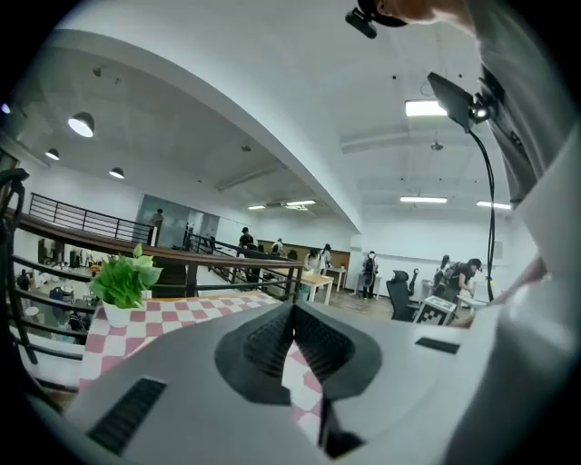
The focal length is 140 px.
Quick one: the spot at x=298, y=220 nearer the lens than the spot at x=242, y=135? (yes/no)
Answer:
No.
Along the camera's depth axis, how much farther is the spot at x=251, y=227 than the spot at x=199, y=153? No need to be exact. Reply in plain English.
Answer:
2.7 m more distance.
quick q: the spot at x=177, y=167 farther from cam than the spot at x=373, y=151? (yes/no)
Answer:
Yes.
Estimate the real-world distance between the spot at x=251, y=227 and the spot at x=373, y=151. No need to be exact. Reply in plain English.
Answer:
Looks like 5.2 m.
